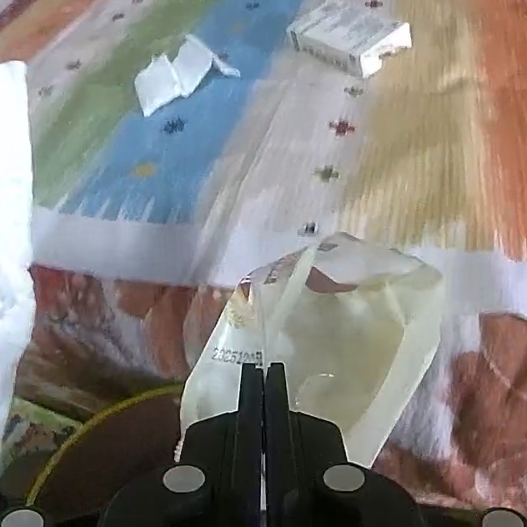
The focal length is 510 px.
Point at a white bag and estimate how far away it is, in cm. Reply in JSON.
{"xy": [348, 312], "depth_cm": 14.2}
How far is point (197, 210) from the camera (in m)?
0.353
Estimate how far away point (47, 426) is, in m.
0.618
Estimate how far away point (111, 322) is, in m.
0.344
